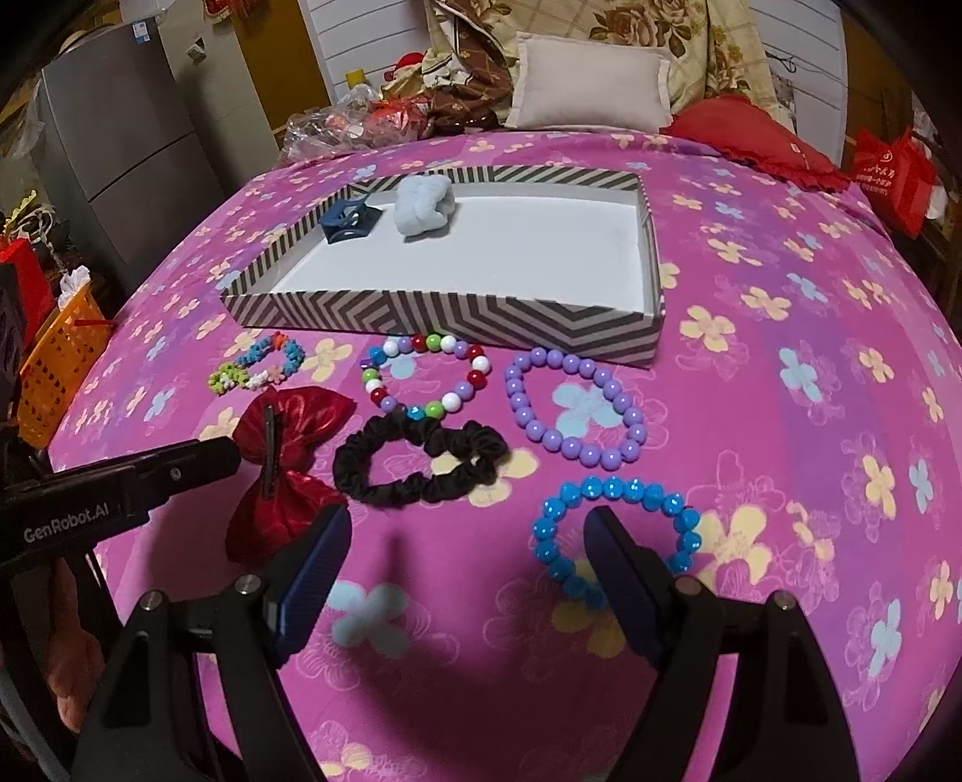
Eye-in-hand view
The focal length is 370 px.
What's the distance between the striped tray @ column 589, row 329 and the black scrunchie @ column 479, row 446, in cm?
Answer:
roughly 7.8 centimetres
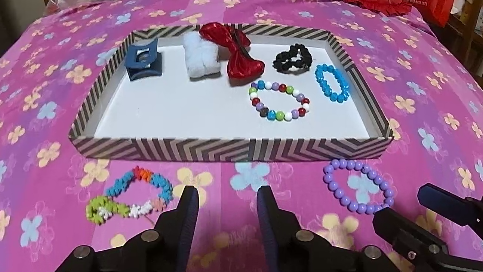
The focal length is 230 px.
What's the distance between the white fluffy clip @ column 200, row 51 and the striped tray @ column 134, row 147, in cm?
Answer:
roughly 15.1 centimetres
